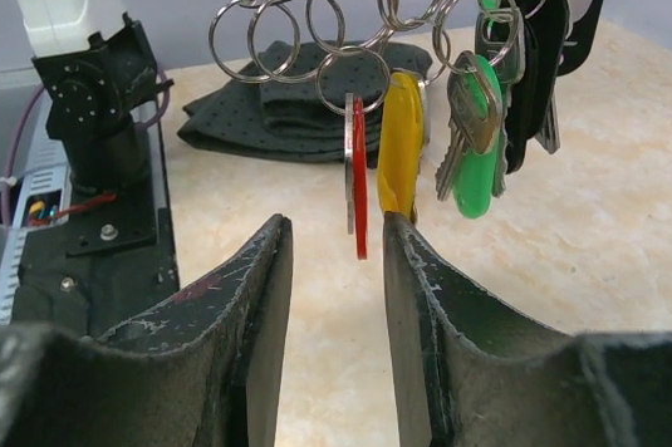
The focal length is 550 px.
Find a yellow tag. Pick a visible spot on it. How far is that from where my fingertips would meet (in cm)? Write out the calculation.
Where the fingertips would meet: at (338, 227), depth ≈ 14.9 cm
Yellow tag: at (402, 107), depth ≈ 13.9 cm
Forward = object depth - fingertip depth = 13.9 - 14.9 = -1.0 cm
Right of the fingertips ≈ 1.7 cm
Down from the fingertips ≈ -3.2 cm
Total distance = √(forward² + right² + down²) = √((-1.0)² + 1.7² + (-3.2)²) = 3.8 cm
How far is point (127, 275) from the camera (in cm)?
41.8
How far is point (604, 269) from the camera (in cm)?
42.4
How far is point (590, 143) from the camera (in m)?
0.576
